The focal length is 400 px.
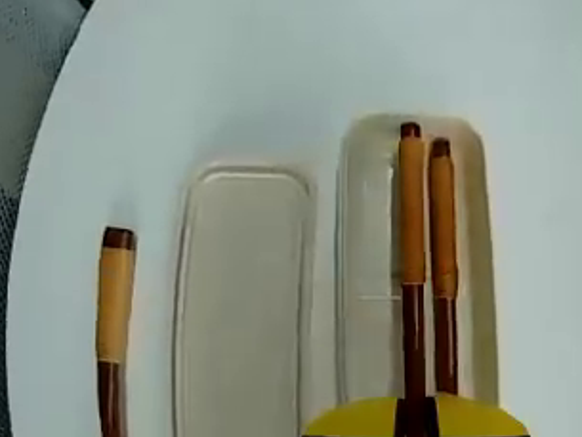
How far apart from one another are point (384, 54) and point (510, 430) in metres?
0.167

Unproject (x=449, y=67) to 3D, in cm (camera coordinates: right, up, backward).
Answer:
(7.2, 7.3, -17.3)

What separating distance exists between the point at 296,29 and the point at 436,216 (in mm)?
120

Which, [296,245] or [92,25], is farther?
[92,25]

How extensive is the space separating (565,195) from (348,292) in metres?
0.105

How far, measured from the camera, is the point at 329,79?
17.9 centimetres

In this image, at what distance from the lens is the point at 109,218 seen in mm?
174

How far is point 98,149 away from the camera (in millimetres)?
187

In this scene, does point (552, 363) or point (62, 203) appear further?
point (62, 203)

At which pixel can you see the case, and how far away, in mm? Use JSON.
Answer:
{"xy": [348, 287], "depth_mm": 147}

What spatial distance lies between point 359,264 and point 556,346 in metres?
0.087

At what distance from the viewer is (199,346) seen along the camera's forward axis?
0.495 feet

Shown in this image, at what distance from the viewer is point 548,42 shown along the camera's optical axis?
0.171 meters

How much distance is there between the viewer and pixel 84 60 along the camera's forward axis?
210mm

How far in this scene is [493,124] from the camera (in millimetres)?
161

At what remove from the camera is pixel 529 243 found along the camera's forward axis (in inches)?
5.64

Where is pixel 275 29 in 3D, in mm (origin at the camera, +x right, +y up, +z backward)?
(-13, 96, -193)
